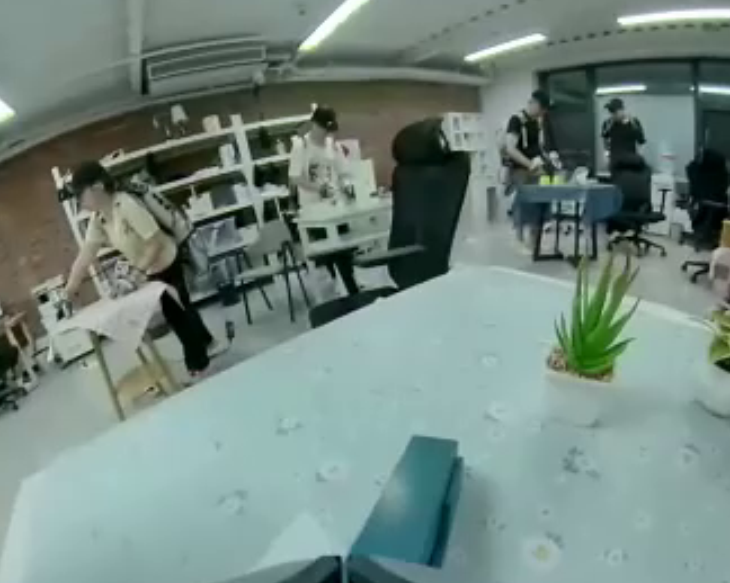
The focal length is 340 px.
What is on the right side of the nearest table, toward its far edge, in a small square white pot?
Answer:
It is a green plant with long, pointed leaves.
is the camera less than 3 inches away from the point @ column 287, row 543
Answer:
no
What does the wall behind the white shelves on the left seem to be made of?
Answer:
Reddish-brown brick
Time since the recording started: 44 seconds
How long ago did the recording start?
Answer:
The recording started 44 seconds ago.
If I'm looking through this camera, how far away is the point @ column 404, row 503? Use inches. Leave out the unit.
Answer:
5.4
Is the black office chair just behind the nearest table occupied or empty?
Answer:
The chair is empty.
